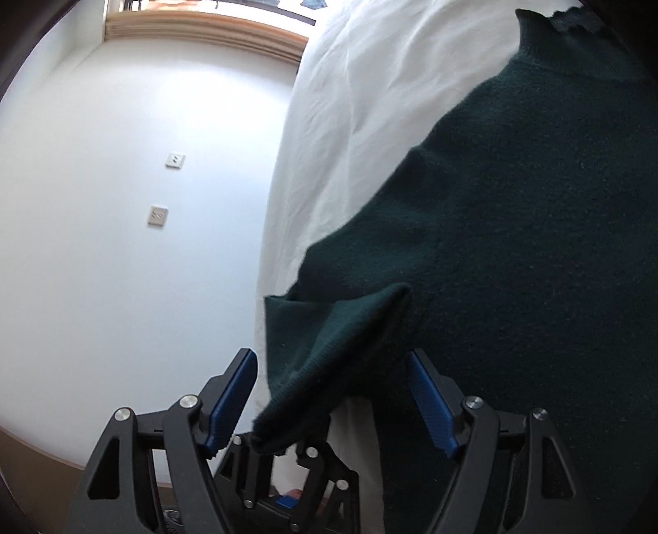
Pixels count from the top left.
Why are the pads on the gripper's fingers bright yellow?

The pads on the gripper's fingers are blue, not yellow.

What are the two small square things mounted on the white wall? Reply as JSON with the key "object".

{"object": "wall outlets"}

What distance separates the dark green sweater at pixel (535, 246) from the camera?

3.0 inches.

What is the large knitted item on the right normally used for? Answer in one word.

Wearing

